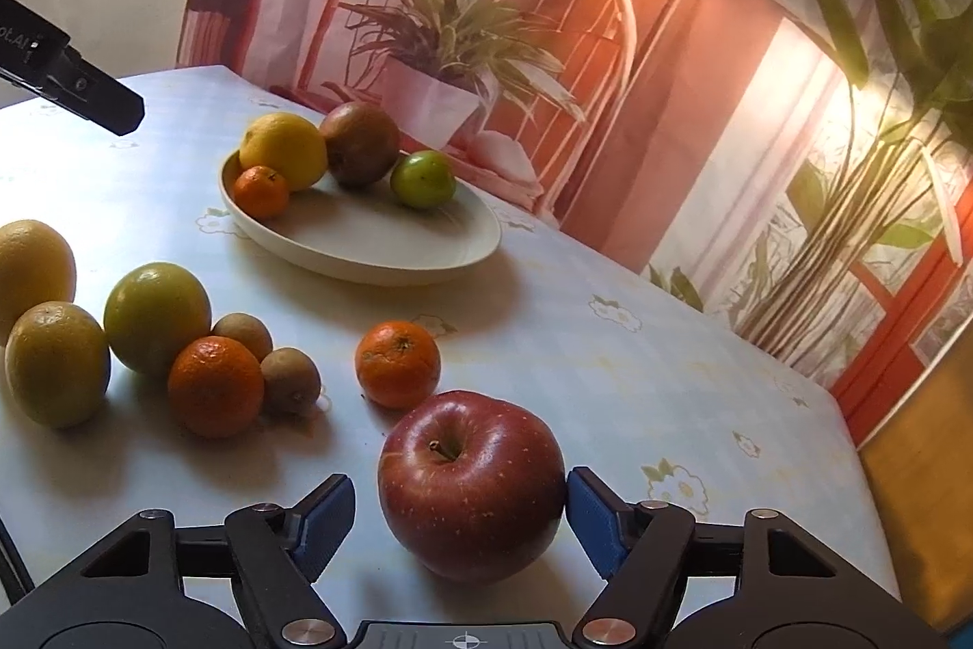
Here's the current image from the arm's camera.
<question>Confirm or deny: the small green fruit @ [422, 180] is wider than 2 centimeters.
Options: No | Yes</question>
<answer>Yes</answer>
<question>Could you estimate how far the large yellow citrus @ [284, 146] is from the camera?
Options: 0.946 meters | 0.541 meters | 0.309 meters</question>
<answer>0.309 meters</answer>
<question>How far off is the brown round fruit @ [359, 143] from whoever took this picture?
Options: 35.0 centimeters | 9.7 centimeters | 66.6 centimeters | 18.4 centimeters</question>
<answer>35.0 centimeters</answer>
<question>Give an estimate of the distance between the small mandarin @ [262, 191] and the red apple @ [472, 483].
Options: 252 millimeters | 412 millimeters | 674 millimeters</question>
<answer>252 millimeters</answer>
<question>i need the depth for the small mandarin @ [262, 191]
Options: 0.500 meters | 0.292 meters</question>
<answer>0.292 meters</answer>
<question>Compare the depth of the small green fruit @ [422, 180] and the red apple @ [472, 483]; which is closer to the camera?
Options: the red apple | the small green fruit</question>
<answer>the red apple</answer>
